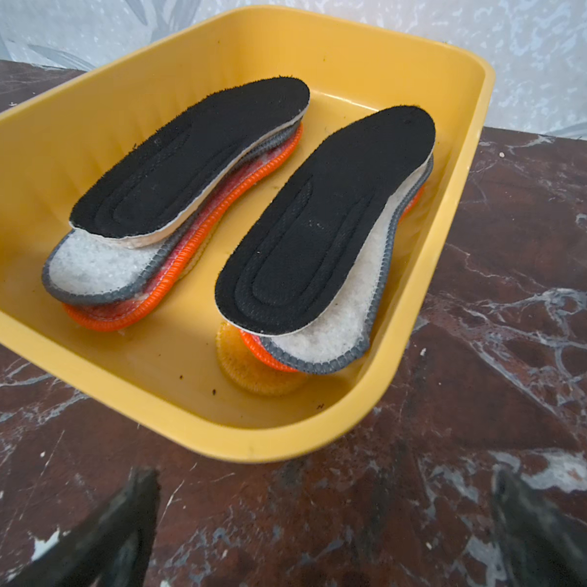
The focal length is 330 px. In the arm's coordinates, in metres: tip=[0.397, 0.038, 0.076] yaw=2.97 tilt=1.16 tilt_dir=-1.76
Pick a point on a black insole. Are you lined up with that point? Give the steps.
Black insole: at (158, 180)
Going straight down, the gripper lands at: (316, 521)
Gap right in the image ≈ -0.107 m
Gap up in the image ≈ 0.166 m
Image right, in the arm's axes = (cos(yaw), sin(yaw)) = (cos(2.97), sin(2.97)) = (-0.985, 0.171)
Image up, in the arm's axes = (-sin(yaw), cos(yaw)) = (-0.171, -0.985)
Move = gap right × image right + gap up × image up = -0.107 × (-0.985, 0.171) + 0.166 × (-0.171, -0.985) = (0.077, -0.182) m
Goal = tip + move = (0.397, 0.038) + (0.077, -0.182) = (0.474, -0.144) m
Length of the move = √(0.077² + (-0.182)²) = 0.198 m
Lined up (within 0.02 m)? 0.198 ≥ 0.02, so no
